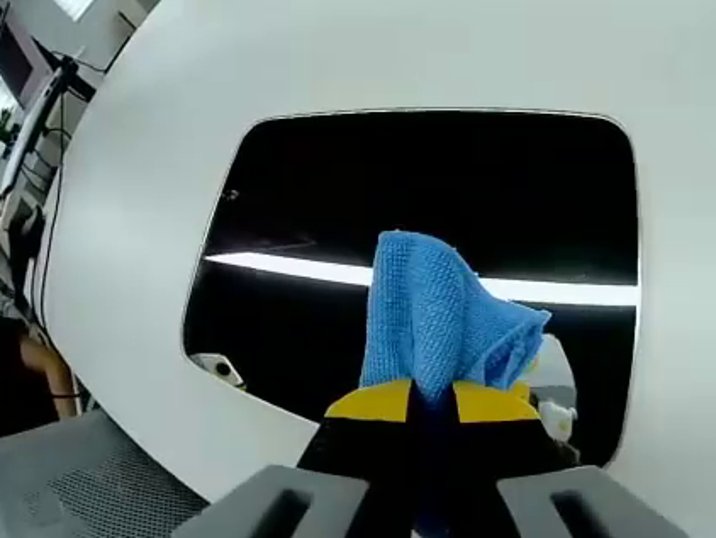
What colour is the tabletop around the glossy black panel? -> white or off-white
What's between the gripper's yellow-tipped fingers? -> a blue cloth
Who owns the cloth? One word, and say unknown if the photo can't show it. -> Unknown
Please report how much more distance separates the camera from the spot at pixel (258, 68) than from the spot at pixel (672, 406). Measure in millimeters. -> From the viewpoint, the spot at pixel (258, 68) is farther than the spot at pixel (672, 406) by approximately 157 millimetres.
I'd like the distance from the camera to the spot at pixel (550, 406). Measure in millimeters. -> The depth at the spot at pixel (550, 406) is 109 millimetres.
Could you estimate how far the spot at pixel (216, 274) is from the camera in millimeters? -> The spot at pixel (216, 274) has a depth from the camera of 193 millimetres.
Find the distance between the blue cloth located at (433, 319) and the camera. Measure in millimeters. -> The distance from the camera to the blue cloth located at (433, 319) is 108 millimetres.
